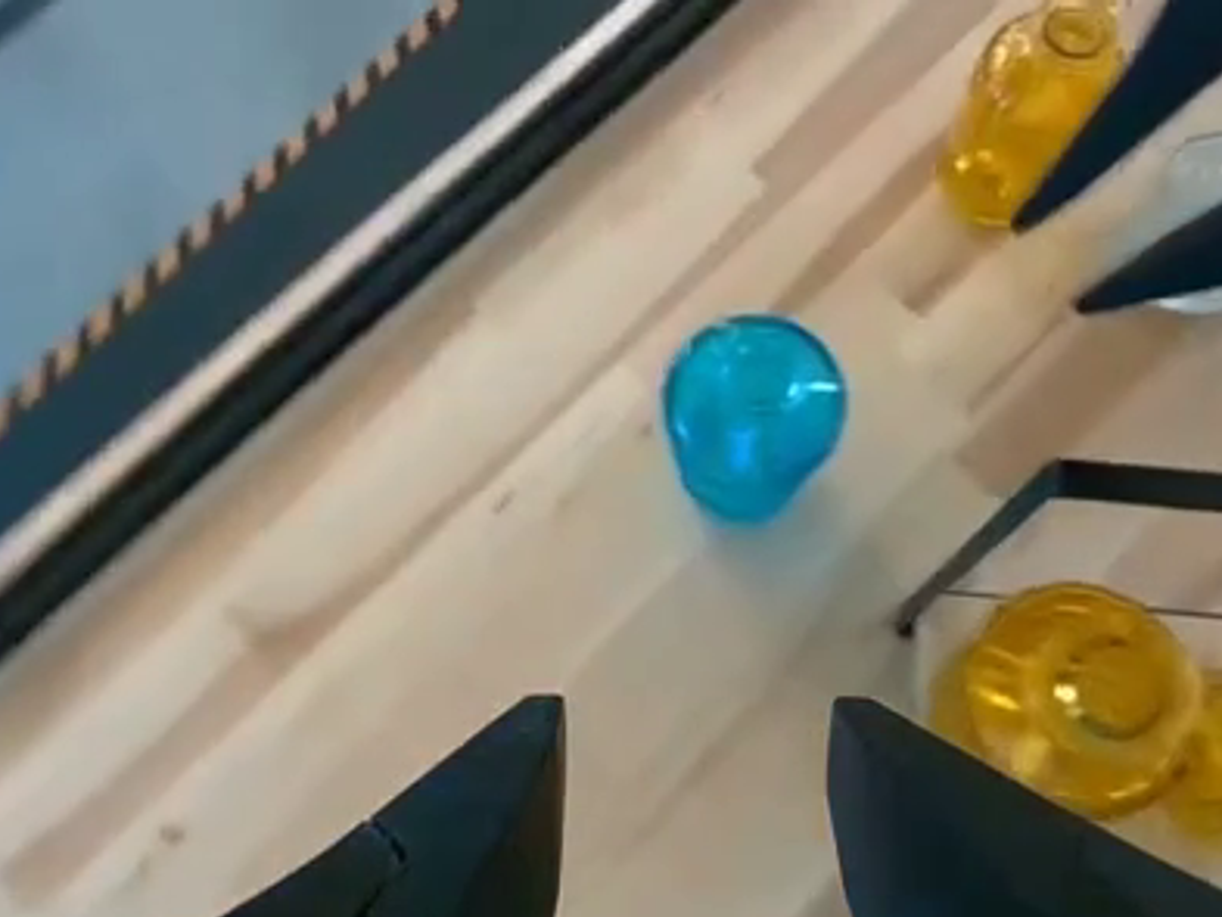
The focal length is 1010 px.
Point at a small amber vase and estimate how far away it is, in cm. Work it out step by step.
Location: (1064, 697)
Opposite edges: (979, 635), (1183, 754)
Size in the image = sqrt((1183 - 979)**2 + (754 - 635)**2) = 236 px
Actual size ~ 7.0 cm
Distance = focal length * actual size / size in the image = 1010 * 7.0 / 236 = 30.0 cm
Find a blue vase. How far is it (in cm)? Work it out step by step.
Location: (754, 393)
Opposite edges: (683, 478), (819, 341)
Size in the image = sqrt((819 - 683)**2 + (478 - 341)**2) = 193 px
Actual size ~ 7.4 cm
Distance = focal length * actual size / size in the image = 1010 * 7.4 / 193 = 38.7 cm
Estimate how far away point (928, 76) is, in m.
0.491
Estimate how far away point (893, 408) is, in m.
0.455
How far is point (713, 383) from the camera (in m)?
0.373
